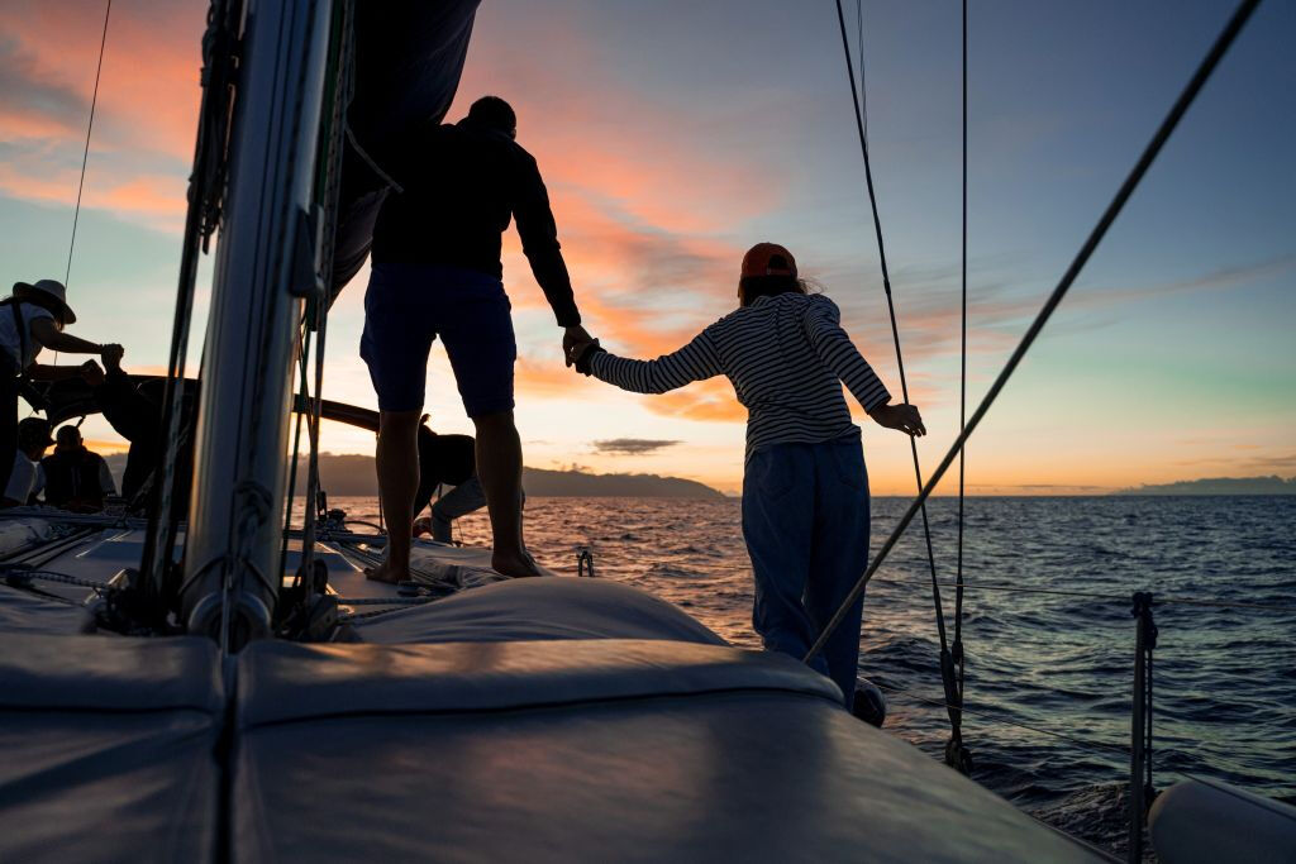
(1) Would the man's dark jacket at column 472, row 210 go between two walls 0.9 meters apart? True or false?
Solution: true
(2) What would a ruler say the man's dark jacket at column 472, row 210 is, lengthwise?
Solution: 0.73 meters
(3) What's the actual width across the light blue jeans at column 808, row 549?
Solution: 0.43 meters
